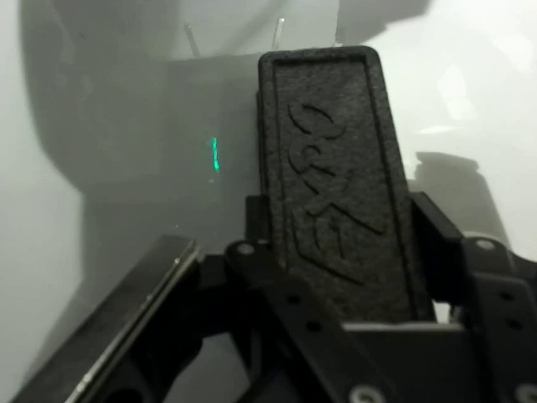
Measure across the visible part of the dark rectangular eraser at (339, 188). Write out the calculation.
Physical size ~ 5.0 cm
Opposite edges: (267, 204), (404, 175)
Apparent size = sqrt((404 - 267)**2 + (204 - 175)**2) = 140 px
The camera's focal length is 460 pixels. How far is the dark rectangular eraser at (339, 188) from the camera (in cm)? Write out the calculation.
Distance from the camera = focal length * physical size / apparent size = 460 * 5.0 / 140 = 16.4 cm
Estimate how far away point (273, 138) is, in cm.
16.9
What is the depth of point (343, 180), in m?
0.163
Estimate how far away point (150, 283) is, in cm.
10.6
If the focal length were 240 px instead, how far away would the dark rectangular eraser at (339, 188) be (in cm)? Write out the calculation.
Distance from the camera = focal length * physical size / apparent size = 240 * 5.0 / 140 = 8.6 cm
